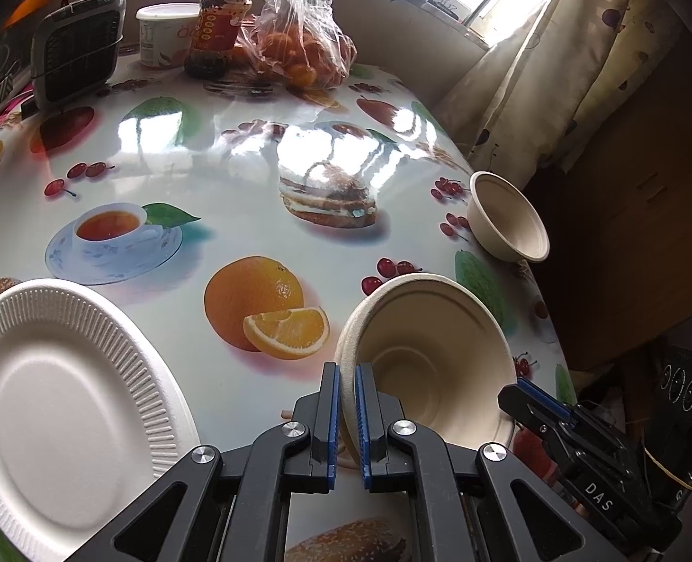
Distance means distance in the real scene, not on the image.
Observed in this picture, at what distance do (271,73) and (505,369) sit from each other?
41.9 centimetres

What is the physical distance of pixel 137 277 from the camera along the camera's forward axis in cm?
14.8

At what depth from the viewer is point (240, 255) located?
7.33 inches

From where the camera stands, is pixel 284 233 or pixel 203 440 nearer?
pixel 203 440

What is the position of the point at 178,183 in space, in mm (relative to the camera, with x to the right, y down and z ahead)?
(-129, -78, 191)

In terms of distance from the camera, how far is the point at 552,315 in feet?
2.687

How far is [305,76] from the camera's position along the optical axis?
1.053 ft

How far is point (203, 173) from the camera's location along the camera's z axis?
0.205 metres

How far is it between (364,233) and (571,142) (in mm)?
936

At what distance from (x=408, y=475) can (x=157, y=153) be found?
0.901ft

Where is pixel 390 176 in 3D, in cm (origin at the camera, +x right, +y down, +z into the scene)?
(5.1, -11.8, 31.2)

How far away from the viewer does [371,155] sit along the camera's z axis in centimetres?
31.7

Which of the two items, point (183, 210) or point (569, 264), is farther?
point (569, 264)

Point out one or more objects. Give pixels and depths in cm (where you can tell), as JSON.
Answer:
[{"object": "beige paper bowl", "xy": [436, 359], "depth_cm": 19.3}, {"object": "table", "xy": [233, 179], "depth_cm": 21.5}, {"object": "black appliance", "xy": [79, 51]}, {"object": "red-labelled jar", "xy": [221, 27]}, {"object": "white tub", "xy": [166, 34]}]

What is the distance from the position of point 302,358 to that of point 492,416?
0.130 m

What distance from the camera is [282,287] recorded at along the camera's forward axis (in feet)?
0.620

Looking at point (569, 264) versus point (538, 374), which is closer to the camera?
point (538, 374)

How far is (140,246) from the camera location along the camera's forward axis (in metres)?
0.156
